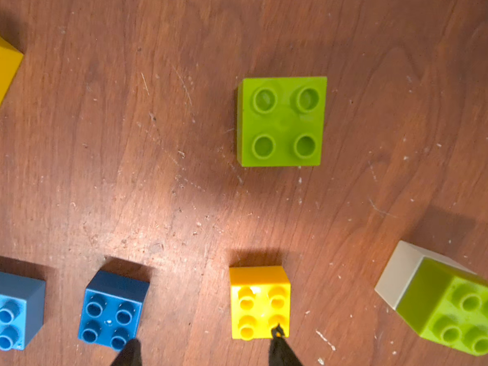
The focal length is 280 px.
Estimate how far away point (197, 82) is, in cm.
14.0
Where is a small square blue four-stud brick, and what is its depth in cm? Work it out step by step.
Pixel: (115, 293)
Endpoints: (83, 303), (139, 318)
Apparent size = √((139 - 83)² + (318 - 303)²) = 58 px
Real size ≈ 3.0 cm
Depth = focal length · real size / apparent size = 280 · 3.0 / 58 = 14.5 cm
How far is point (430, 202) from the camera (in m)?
0.153
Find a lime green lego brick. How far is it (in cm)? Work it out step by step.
Pixel: (280, 105)
Endpoints: (237, 121), (323, 121)
Apparent size = 323 - 237 = 86 px
Real size ≈ 3.3 cm
Depth = focal length · real size / apparent size = 280 · 3.3 / 86 = 10.7 cm
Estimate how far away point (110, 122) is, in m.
0.145
